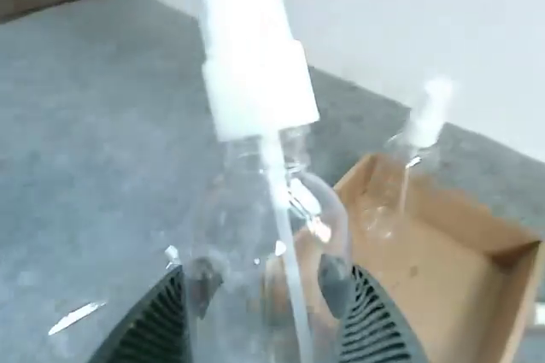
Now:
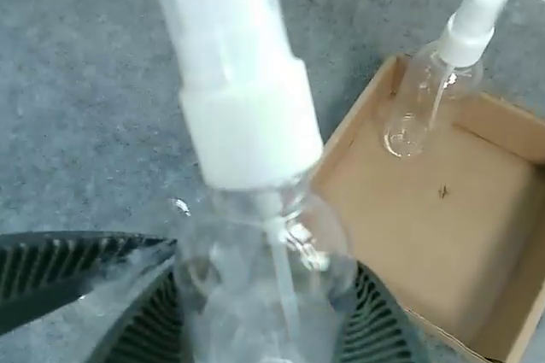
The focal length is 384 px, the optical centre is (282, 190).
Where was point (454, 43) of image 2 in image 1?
[417, 128]
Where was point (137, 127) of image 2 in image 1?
[141, 192]
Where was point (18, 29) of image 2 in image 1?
[51, 108]
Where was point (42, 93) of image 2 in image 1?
[59, 157]
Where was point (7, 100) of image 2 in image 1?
[25, 158]
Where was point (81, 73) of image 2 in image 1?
[100, 146]
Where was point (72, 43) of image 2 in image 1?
[97, 124]
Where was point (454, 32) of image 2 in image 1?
[416, 120]
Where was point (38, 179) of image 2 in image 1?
[35, 225]
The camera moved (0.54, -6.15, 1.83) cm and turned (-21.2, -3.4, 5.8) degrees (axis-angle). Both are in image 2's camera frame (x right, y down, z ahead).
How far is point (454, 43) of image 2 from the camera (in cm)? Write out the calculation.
Same point in image 1: (417, 128)
Lens distortion: small
Without the rotation = (417, 128) rotated by (21.2, 3.4, -5.8) degrees = (450, -57)
Parallax in y = -57 - 43 = -100 px
Pixels from centre = -57 - 190 = -247 px
Depth = (focal length * move down - pixels from centre * move ahead) / parallax = (384 * (-6.15) - (-247) * 1.83) / (-100) = (-2361.6 - (-452.01)) / (-100) = -1909.59 / (-100) = 19.1 cm
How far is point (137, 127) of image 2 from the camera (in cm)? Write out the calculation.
Same point in image 1: (141, 192)
Lens distortion: small
Without the rotation = (141, 192) rotated by (21.2, 3.4, -5.8) degrees = (152, 59)
Parallax in y = 59 - 127 = -68 px
Pixels from centre = 59 - 190 = -131 px
Depth = (focal length * move down - pixels from centre * move ahead) / parallax = (384 * (-6.15) - (-131) * 1.83) / (-68) = (-2361.6 - (-239.73)) / (-68) = -2121.87 / (-68) = 31.2 cm
